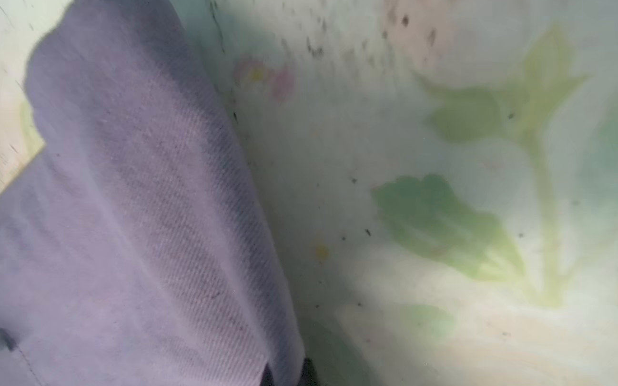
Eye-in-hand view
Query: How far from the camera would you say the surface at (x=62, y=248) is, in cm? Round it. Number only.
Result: 18
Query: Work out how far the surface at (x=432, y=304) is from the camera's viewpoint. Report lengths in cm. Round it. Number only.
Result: 13
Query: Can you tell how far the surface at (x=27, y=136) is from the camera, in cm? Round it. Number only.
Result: 18
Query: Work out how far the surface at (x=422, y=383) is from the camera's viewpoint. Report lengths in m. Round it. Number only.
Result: 0.14
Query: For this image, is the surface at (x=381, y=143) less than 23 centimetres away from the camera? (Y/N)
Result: Y
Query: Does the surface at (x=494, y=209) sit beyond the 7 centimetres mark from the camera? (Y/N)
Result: Y
